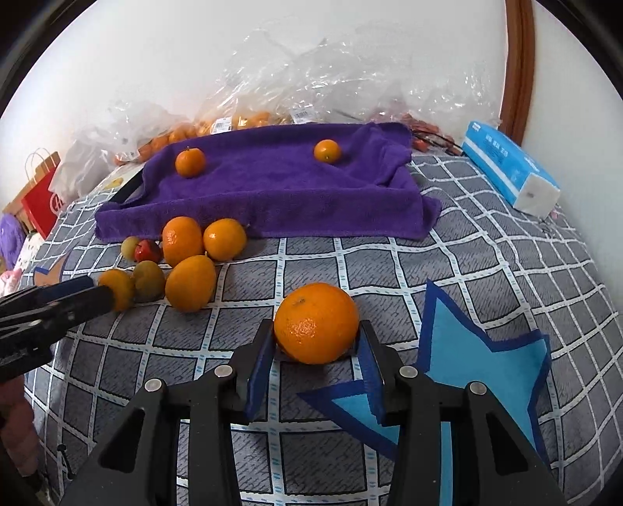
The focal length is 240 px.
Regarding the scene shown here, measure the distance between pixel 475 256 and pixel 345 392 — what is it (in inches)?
5.44

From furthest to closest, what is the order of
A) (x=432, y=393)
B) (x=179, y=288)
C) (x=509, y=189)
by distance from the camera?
1. (x=509, y=189)
2. (x=179, y=288)
3. (x=432, y=393)

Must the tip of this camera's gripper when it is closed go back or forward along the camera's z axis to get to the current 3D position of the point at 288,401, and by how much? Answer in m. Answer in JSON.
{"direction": "back", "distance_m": 0.028}

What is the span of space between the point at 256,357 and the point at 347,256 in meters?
0.107

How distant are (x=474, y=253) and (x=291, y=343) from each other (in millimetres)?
151

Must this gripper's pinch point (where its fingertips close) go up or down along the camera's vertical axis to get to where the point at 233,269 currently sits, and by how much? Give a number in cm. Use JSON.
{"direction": "up", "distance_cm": 3.4}

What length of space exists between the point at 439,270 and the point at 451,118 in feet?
1.232

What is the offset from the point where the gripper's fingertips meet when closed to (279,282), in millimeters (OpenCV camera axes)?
(-25, -25, 29)

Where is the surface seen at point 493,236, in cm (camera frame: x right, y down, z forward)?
(16.3, -2.7, 17.5)

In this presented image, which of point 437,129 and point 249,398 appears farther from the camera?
point 437,129

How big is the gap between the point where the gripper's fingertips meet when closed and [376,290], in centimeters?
4.8

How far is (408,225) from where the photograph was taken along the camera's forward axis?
0.575 ft

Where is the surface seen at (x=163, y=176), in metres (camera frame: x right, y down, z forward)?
(-0.218, -0.127, 0.276)

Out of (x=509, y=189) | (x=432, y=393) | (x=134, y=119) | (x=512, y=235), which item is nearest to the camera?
(x=432, y=393)

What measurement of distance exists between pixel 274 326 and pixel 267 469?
0.072 m

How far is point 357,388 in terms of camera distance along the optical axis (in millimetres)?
105

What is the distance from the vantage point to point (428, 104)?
339mm

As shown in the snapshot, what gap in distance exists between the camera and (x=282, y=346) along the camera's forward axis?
10.7cm

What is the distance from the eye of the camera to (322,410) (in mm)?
97

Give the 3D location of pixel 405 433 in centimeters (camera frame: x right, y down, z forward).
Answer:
(2.5, 4.6, 5.1)

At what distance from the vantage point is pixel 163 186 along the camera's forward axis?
264 millimetres

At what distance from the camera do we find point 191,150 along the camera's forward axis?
0.847 feet

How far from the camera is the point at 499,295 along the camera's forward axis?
5.22 inches

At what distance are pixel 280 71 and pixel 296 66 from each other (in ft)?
0.106

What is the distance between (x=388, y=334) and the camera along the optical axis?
128 millimetres

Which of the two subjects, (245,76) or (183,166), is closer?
(183,166)
